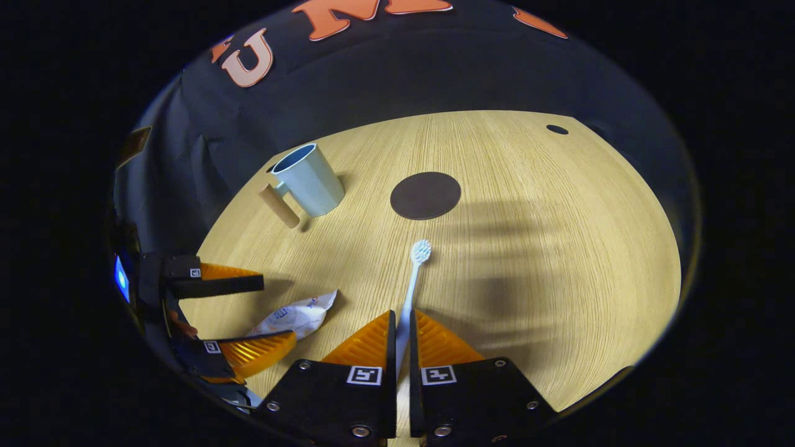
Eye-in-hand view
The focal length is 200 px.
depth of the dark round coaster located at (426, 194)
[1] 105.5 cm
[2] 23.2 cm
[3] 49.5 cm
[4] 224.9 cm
2
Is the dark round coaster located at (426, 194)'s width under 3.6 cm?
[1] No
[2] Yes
1
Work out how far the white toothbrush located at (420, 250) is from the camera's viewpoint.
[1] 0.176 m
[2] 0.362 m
1
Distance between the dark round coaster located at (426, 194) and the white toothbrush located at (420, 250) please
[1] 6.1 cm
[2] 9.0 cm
2
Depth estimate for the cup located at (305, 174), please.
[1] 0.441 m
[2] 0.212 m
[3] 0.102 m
2
